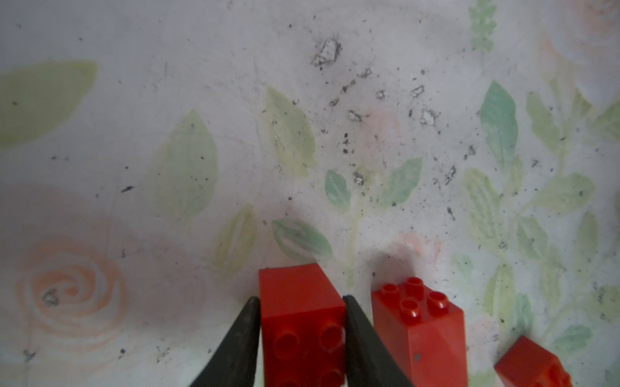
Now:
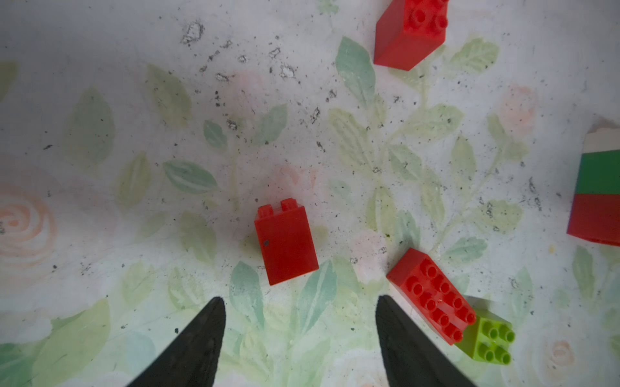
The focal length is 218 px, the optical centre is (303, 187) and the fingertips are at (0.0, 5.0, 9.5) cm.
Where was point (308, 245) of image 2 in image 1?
[462, 361]
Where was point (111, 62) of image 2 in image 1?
[220, 79]
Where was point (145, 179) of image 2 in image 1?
[249, 240]
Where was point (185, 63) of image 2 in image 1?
[314, 92]
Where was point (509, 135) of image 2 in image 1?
out of view
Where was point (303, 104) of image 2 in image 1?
[439, 159]
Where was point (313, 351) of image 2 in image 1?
out of view
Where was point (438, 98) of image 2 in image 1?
[574, 166]
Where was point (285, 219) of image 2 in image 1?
[441, 327]
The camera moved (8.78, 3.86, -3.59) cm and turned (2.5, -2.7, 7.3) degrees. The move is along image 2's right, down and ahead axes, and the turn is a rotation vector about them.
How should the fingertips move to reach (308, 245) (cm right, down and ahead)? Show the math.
Match in image 1: (462, 361)
Lens distortion: small
Corrected for the turn = (462, 361) rotated by (-2.5, 2.7, -7.3) degrees = (508, 360)
Disparity in x = 508 - 308 = 200 px
Pixels from centre = 508 - 303 = 205 px
Depth = (focal length * move right - pixels from centre * move ahead) / disparity = (218 * 8.78 - 205 * (-3.59)) / 200 = (1914.04 - (-735.95)) / 200 = 2649.99 / 200 = 13.2 cm
Right of the camera ~ 0.3 cm
Down from the camera ~ 3.3 cm
From the fingertips = (right, down, depth) - fingertips = (0.3, 3.3, 13.2) - (0.0, 5.0, 9.5) = (0.3, -1.7, 3.7) cm
If I closed now, would that point be between the fingertips? no
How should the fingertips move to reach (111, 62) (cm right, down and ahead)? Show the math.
Match in image 1: (220, 79)
Lens distortion: small
Corrected for the turn = (220, 79) rotated by (-2.5, 2.7, -7.3) degrees = (221, 103)
Disparity in x = 221 - 111 = 110 px
Pixels from centre = 221 - 303 = -82 px
Depth = (focal length * move right - pixels from centre * move ahead) / disparity = (218 * 8.78 - (-82) * (-3.59)) / 110 = (1914.04 - 294.38) / 110 = 1619.66 / 110 = 14.7 cm
Right of the camera ~ -13.0 cm
Down from the camera ~ -7.9 cm
From the fingertips = (right, down, depth) - fingertips = (-13.0, -7.9, 14.7) - (0.0, 5.0, 9.5) = (-13.0, -12.9, 5.2) cm
If I closed now, would that point be between the fingertips? no
